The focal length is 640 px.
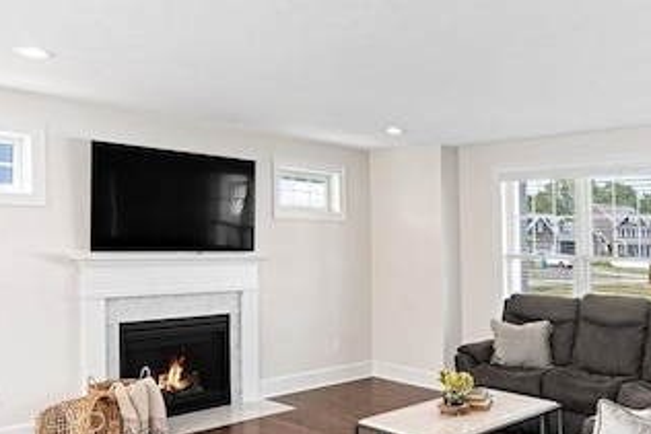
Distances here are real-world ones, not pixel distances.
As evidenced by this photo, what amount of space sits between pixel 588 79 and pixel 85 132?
3.68 m

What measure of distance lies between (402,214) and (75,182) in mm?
3293

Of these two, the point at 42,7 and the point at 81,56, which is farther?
the point at 81,56

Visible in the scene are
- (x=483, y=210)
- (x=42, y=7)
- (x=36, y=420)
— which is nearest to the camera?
(x=42, y=7)

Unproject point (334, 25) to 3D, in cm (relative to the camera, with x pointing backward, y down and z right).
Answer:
(-312, -89, 6)

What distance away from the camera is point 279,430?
5.03 meters

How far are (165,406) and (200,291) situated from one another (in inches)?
40.1

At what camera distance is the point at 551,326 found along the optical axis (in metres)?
5.23

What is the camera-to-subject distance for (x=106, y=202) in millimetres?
5180

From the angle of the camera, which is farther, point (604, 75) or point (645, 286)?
point (645, 286)

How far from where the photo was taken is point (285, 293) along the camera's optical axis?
643 cm

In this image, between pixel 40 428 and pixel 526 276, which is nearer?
pixel 40 428

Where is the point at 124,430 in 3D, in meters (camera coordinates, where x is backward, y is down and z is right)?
(-4.69, 1.58, -1.46)

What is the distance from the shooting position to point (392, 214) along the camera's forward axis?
7018 millimetres

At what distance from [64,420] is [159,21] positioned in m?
2.81

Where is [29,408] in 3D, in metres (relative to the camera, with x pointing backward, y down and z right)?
(-4.76, 1.42, -2.15)

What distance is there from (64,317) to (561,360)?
13.0 feet

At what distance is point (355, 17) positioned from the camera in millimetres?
2992

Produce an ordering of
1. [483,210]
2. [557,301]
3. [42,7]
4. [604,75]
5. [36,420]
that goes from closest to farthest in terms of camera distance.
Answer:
1. [42,7]
2. [604,75]
3. [36,420]
4. [557,301]
5. [483,210]

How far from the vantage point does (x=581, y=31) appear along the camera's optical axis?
3074 millimetres

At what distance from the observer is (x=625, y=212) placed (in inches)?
217

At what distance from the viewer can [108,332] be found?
515 centimetres

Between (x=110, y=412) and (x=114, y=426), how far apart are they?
0.11m
